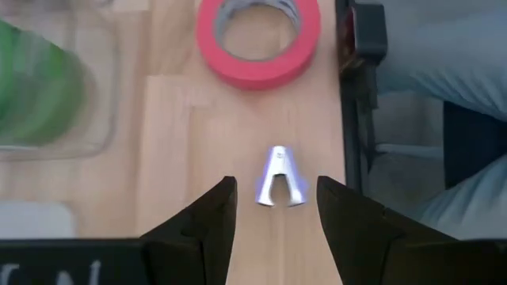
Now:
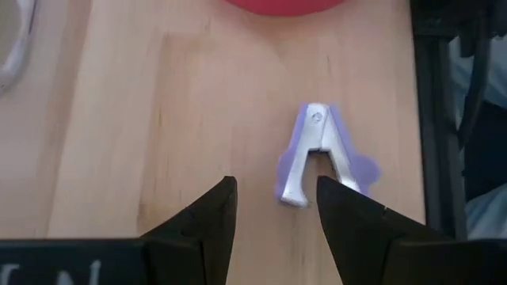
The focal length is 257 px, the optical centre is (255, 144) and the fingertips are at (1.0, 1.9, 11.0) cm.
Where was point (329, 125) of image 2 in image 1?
[286, 159]
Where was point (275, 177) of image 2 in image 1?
[255, 190]
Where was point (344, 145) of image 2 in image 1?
[295, 171]
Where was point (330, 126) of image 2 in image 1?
[287, 160]
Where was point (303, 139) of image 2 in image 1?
[271, 168]
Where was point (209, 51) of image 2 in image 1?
[217, 116]
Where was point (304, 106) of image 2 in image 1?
[272, 147]
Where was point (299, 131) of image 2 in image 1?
[269, 163]
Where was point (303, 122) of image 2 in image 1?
[271, 157]
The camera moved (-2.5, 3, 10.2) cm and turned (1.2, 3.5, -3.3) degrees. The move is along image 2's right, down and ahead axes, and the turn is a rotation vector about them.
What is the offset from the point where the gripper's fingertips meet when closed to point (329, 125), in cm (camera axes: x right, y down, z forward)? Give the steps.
In image 1: (286, 159)
Lens distortion: small
Corrected for the turn = (286, 159) rotated by (-1.2, -3.5, 3.3) degrees = (269, 166)
Disparity in x = 269 - 329 = -60 px
Pixels from centre = 269 - 255 = 14 px
Depth = (focal length · move right - pixels from centre · move ahead) / disparity = (257 · (-2.5) - 14 · 10.2) / (-60) = (-642.5 - 142.8) / (-60) = -785.3 / (-60) = 13.1 cm
Right of the camera = (x - centre x) · depth / focal length = (329 - 255) · 13.1 / 257 = 3.8 cm
Down from the camera = (y - centre y) · depth / focal length = (125 - 144) · 13.1 / 257 = -1.0 cm
Offset = (right, down, depth) - fingertips = (3.8, -1.0, 13.1) - (1.0, 1.9, 11.0) = (2.8, -2.9, 2.1) cm
If I closed now, would that point be between the fingertips? no
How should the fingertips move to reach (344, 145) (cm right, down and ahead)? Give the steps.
In image 1: (295, 171)
Lens distortion: small
Corrected for the turn = (295, 171) rotated by (-1.2, -3.5, 3.3) degrees = (277, 178)
Disparity in x = 277 - 344 = -67 px
Pixels from centre = 277 - 255 = 22 px
Depth = (focal length · move right - pixels from centre · move ahead) / disparity = (257 · (-2.5) - 22 · 10.2) / (-67) = (-642.5 - 224.4) / (-67) = -866.9 / (-67) = 12.9 cm
Right of the camera = (x - centre x) · depth / focal length = (344 - 255) · 12.9 / 257 = 4.5 cm
Down from the camera = (y - centre y) · depth / focal length = (145 - 144) · 12.9 / 257 = 0.1 cm
Offset = (right, down, depth) - fingertips = (4.5, 0.1, 12.9) - (1.0, 1.9, 11.0) = (3.5, -1.8, 1.9) cm
If I closed now, would that point be between the fingertips? no
